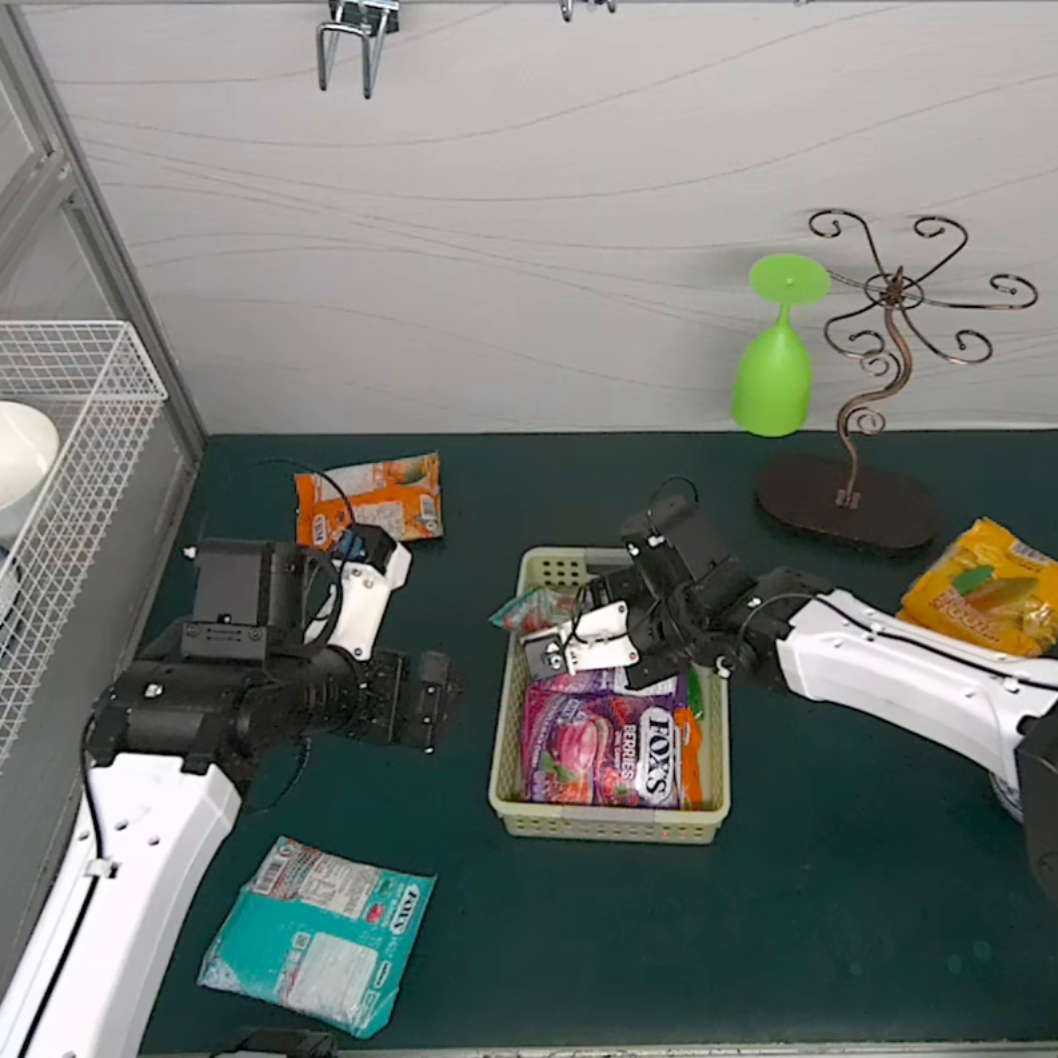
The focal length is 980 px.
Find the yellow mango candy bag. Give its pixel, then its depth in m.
(990, 585), 1.049 m
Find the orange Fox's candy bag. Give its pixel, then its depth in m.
(400, 494), 1.163 m
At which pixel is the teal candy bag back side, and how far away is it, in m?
(326, 934), 0.830 m
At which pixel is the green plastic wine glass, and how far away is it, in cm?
(770, 388), 97.9 cm
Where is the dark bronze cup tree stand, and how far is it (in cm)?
(887, 319), 95.9 cm
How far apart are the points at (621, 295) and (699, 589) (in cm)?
53.3
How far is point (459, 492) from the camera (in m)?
1.187
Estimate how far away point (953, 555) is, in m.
1.068
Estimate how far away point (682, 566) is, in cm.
70.3
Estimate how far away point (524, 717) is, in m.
0.946
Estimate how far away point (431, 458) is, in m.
1.207
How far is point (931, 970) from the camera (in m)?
0.835
